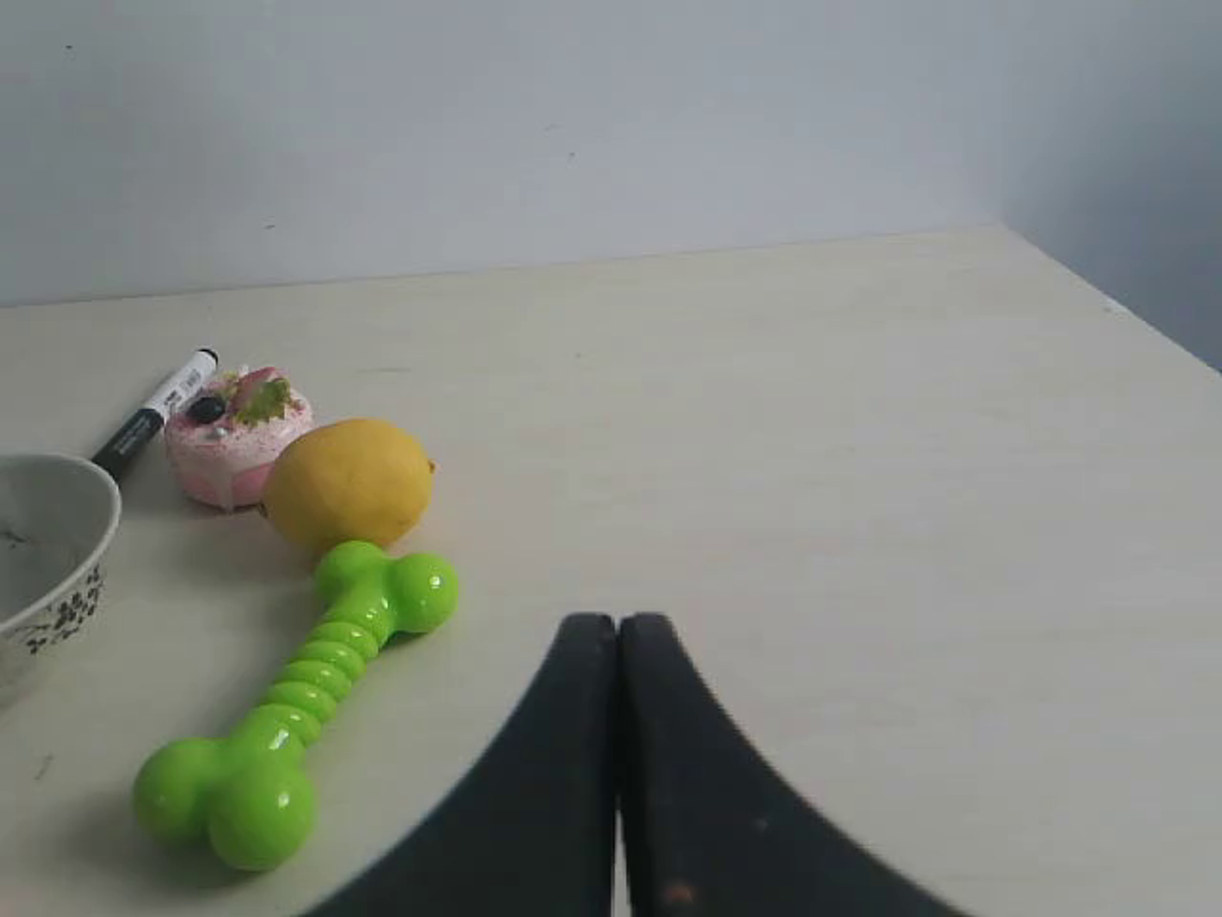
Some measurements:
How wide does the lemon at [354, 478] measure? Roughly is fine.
7 centimeters
